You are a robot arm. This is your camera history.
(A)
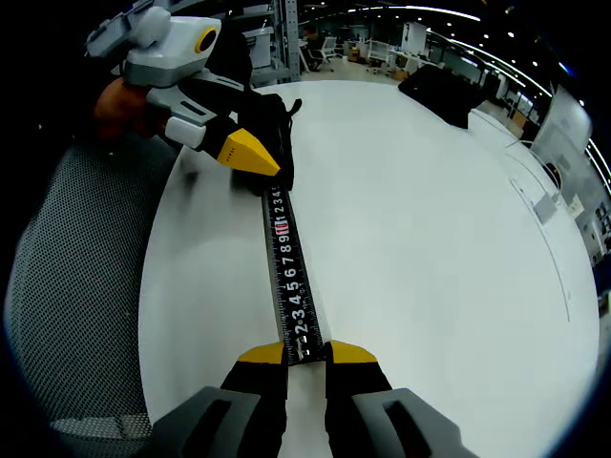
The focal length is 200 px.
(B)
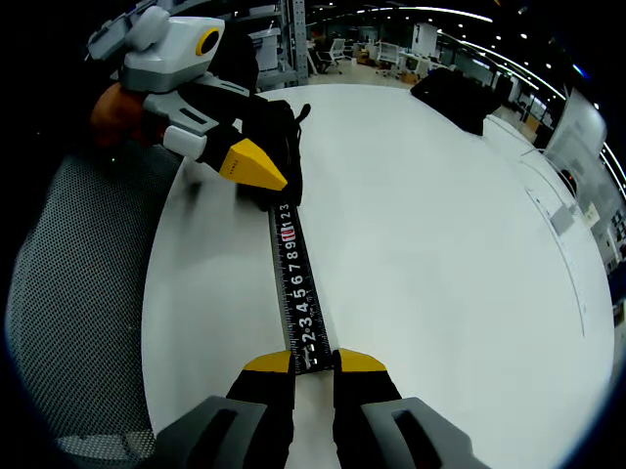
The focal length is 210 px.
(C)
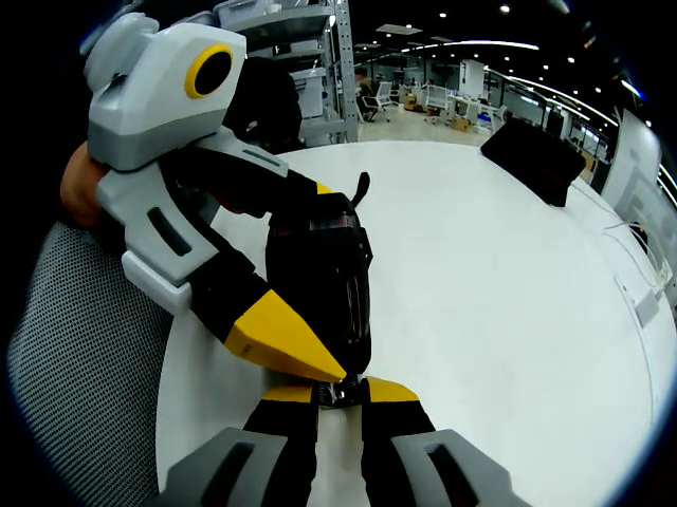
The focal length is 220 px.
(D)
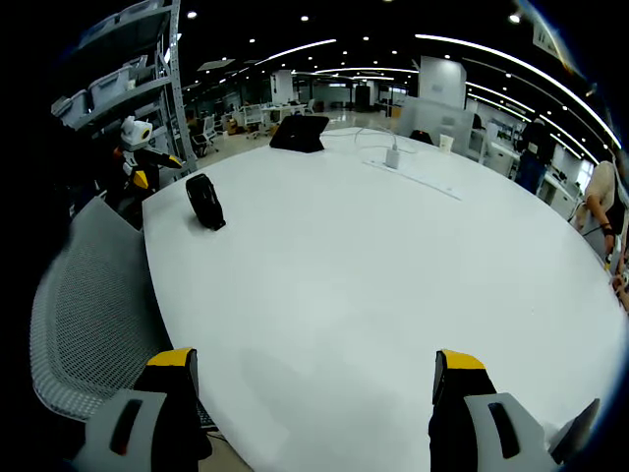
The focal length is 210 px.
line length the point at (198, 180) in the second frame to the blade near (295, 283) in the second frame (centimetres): 19.6
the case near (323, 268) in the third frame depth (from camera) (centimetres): 9.4
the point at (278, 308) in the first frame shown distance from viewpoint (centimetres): 11.9
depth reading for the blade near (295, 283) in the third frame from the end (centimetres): 12.6
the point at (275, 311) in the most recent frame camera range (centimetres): 21.5
